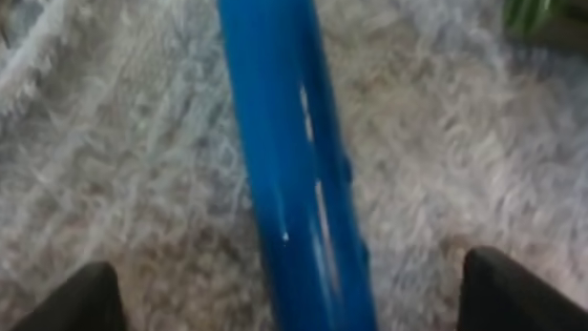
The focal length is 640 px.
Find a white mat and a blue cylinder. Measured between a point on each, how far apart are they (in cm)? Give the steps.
White mat: pixel (126, 188), depth ≈ 12.4 cm
Blue cylinder: pixel (296, 157), depth ≈ 11.1 cm
Offset across the image ≈ 3.3 cm
Depth offset = 12.4 - 11.1 = 1.3 cm
Distance = sqrt(offset across the image^2 + depth offset^2) = sqrt(3.3^2 + 1.3^2) = 3.5 cm
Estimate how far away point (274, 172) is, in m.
0.112
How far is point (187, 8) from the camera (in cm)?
12.6
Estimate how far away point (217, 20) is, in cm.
12.6
